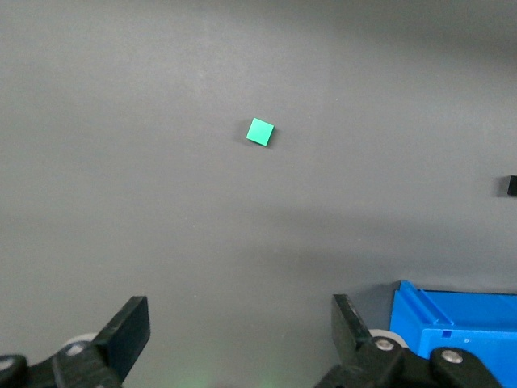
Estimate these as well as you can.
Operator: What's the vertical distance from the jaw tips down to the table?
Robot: 16.1in
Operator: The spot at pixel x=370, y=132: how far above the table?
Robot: 0.0in
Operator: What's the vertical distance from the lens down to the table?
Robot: 21.8in
